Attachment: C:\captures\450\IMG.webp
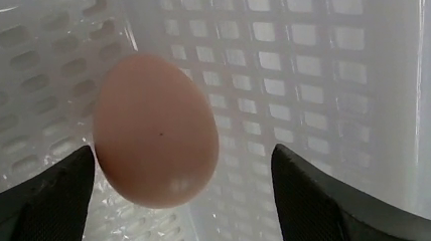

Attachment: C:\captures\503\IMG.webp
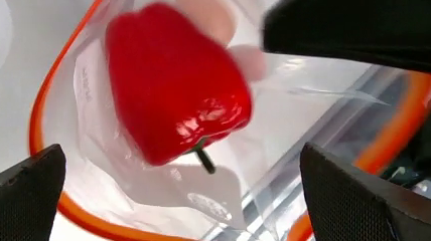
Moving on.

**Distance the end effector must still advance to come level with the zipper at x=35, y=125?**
Close to 10.8cm.

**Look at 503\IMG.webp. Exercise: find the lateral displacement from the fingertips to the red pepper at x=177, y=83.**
Something like 0.2cm left.

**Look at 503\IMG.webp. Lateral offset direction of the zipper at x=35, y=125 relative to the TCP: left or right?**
Left, that's it.

